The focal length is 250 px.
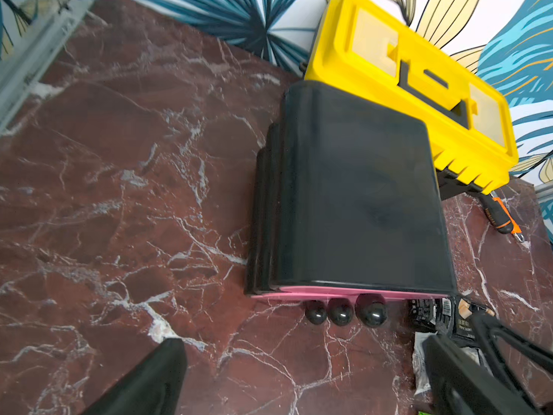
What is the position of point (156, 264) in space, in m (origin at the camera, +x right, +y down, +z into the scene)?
(-0.146, 0.066, 0.335)

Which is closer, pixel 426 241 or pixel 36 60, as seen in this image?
pixel 426 241

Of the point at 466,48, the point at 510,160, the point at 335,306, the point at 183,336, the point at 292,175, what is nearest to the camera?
the point at 292,175

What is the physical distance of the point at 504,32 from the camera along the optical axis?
1.232ft

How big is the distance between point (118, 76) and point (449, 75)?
502mm

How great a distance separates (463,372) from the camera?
0.069m

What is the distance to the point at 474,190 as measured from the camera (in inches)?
14.88

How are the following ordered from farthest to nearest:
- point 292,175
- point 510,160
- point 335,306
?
1. point 510,160
2. point 335,306
3. point 292,175

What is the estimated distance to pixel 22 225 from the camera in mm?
311

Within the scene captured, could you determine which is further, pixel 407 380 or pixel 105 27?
pixel 105 27

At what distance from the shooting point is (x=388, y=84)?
30.4cm

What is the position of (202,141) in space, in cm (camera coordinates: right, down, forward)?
(-11.1, -9.6, 40.6)

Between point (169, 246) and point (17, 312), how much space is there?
0.145m

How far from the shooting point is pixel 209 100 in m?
0.434

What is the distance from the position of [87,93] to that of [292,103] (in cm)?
30.2

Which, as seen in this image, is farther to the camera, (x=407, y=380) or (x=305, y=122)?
(x=407, y=380)

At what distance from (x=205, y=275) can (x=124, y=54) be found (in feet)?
1.116

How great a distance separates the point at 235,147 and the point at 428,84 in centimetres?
30.3

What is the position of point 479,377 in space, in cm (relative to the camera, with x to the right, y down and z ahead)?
(5.7, 4.5, 6.6)

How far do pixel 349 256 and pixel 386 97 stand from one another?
214 millimetres

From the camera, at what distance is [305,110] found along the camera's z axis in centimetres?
25.4

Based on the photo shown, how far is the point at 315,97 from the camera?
0.843 feet

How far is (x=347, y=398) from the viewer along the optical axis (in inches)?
13.58
